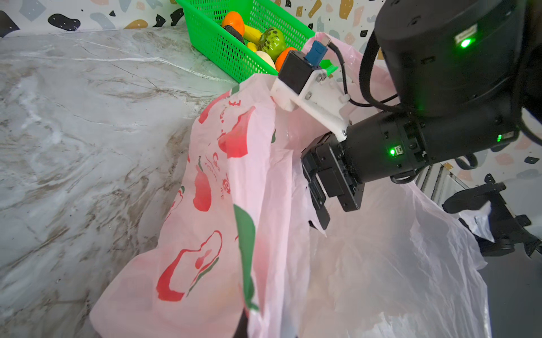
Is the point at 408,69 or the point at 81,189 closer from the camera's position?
the point at 408,69

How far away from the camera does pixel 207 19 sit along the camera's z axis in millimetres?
369

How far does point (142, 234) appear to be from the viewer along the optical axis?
23.9 cm

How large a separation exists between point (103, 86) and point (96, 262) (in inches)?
11.00

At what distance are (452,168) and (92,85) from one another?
0.839m

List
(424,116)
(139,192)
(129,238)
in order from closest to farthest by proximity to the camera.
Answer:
(424,116) < (129,238) < (139,192)

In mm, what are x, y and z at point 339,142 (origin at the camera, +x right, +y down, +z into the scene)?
(68, -29, 180)

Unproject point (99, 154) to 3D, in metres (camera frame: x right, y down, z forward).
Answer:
(-0.240, -0.029, 0.270)

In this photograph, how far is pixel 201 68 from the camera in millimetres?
438

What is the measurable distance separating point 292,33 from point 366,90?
0.481 m

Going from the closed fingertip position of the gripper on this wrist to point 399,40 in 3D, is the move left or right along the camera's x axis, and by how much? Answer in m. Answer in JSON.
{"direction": "right", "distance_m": 0.067}

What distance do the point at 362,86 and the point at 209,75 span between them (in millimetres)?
380

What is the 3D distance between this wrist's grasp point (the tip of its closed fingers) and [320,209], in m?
0.107

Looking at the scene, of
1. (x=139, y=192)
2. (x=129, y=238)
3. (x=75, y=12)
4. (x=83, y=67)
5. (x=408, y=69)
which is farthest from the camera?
(x=75, y=12)

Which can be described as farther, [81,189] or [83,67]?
[83,67]

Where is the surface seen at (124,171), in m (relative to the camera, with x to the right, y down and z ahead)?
(-0.204, -0.007, 0.270)

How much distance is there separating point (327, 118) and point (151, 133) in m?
0.283

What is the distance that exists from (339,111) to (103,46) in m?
0.474

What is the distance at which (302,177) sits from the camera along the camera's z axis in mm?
178

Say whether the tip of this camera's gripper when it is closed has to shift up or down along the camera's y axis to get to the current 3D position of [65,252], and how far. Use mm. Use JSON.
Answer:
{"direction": "down", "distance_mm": 28}

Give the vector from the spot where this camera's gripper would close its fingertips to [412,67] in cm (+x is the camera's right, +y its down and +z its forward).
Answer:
(7.8, -10.6, 0.8)

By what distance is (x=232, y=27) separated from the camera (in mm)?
459

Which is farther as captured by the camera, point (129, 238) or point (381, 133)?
point (129, 238)

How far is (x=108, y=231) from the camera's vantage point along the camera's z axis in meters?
0.230

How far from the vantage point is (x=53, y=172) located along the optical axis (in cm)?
24.2

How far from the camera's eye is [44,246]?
205 millimetres

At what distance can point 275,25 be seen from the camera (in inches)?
21.16
